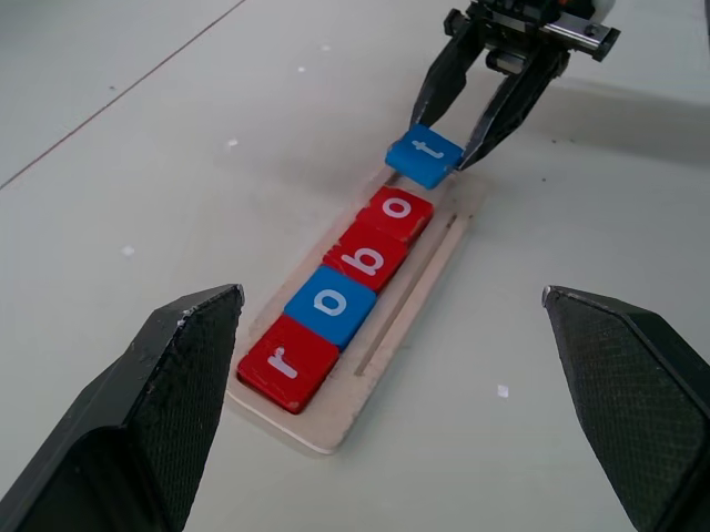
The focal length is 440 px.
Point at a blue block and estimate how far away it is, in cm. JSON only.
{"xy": [331, 305], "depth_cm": 19.9}
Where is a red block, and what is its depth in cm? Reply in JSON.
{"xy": [286, 365], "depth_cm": 18.3}
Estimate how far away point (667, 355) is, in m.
0.065
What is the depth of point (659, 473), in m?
0.063
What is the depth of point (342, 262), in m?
0.213
